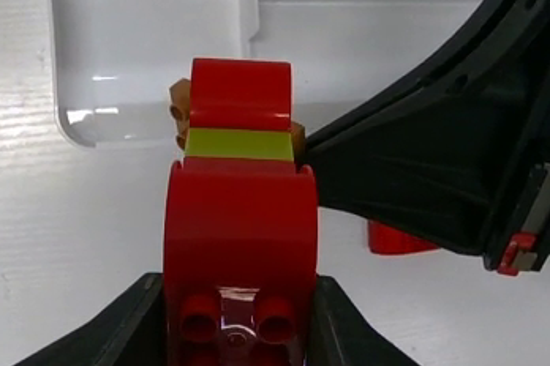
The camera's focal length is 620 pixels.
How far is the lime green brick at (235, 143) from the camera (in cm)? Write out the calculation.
True size ≈ 3.1 cm
Endpoints: (187, 141), (291, 146)
Size in pixels = √((291 - 187)² + (146 - 141)²) = 104 px
Depth = focal length × true size / size in pixels = 620 × 3.1 / 104 = 18.5 cm
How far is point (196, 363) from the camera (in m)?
0.14
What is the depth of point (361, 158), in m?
0.22
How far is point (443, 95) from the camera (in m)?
0.20
